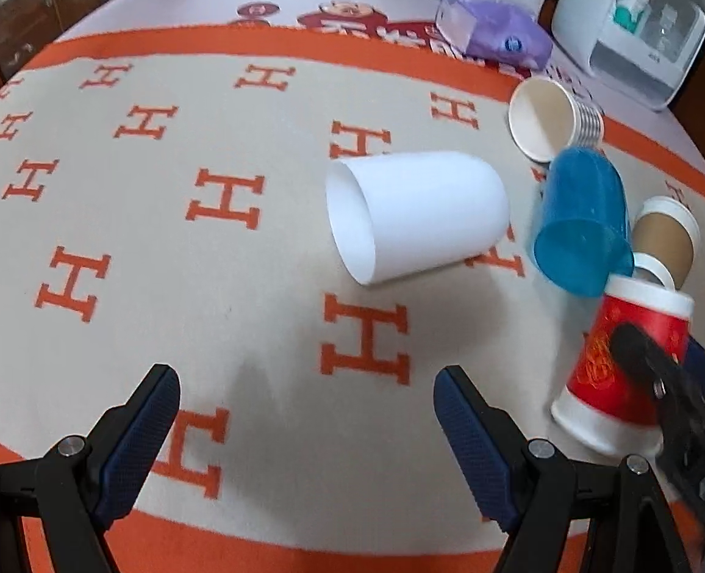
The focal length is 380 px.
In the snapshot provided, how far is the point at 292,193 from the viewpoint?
23.2 cm

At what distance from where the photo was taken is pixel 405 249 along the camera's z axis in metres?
0.176

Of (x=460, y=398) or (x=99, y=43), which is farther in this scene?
(x=99, y=43)

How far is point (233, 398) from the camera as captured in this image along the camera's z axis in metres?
0.167

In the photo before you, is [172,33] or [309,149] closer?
[309,149]

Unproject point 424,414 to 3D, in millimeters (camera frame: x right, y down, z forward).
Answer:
(37, 64, 180)

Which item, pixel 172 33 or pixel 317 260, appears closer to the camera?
pixel 317 260

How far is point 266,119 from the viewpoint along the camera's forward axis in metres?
0.264

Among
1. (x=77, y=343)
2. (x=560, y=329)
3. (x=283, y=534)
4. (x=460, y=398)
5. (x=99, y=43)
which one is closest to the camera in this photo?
(x=460, y=398)

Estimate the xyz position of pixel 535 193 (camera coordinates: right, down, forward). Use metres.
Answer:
(0.152, -0.073, 0.276)

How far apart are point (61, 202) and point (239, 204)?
135 mm

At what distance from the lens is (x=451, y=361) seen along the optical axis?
196mm

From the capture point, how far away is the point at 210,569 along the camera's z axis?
0.411 ft

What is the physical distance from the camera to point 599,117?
0.279 m

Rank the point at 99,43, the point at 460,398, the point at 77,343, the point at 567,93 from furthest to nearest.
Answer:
the point at 99,43 → the point at 567,93 → the point at 77,343 → the point at 460,398

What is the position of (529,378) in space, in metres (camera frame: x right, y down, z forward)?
(0.105, 0.053, 0.198)

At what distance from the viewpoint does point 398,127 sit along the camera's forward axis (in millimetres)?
283

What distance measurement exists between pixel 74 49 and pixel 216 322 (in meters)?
0.437

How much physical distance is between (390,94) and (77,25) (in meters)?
0.490

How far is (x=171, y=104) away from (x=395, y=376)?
27.3 cm

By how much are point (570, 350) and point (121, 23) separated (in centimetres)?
61.6

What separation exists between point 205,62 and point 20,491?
1.227 feet

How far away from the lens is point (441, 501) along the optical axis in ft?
0.522
